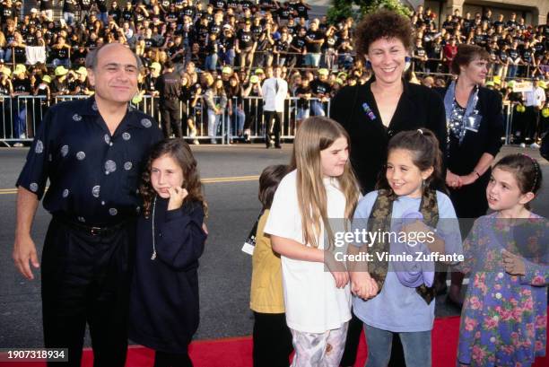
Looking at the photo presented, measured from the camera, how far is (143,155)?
300 cm

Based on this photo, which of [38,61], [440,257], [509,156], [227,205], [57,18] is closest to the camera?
[440,257]

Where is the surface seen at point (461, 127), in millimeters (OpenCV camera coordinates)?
(1368, -407, 4676)

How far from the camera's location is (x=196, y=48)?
60.0ft

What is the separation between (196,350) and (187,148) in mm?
1443

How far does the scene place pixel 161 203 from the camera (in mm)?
3020

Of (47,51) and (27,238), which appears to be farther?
(47,51)

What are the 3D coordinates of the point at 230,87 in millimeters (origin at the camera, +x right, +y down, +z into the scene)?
(-1062, -2296, 15297)

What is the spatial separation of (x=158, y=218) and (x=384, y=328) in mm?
1154

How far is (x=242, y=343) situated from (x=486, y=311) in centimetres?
157

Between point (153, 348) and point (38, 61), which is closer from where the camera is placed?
point (153, 348)

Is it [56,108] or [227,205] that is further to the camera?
[227,205]

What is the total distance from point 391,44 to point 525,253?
1.25 metres

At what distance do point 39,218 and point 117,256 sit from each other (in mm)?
4556

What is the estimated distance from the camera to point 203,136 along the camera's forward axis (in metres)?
14.9

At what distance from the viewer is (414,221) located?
278cm

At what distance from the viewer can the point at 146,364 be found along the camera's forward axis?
3.70 meters

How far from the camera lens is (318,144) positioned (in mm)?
2811

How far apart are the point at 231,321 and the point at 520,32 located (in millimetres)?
26223

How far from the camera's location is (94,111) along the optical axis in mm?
2922

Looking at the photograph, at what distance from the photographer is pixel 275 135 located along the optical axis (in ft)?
46.9

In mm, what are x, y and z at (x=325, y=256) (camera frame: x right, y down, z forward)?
(219, 314, 2766)

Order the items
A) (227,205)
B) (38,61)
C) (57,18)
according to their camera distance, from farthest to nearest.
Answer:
(57,18) → (38,61) → (227,205)
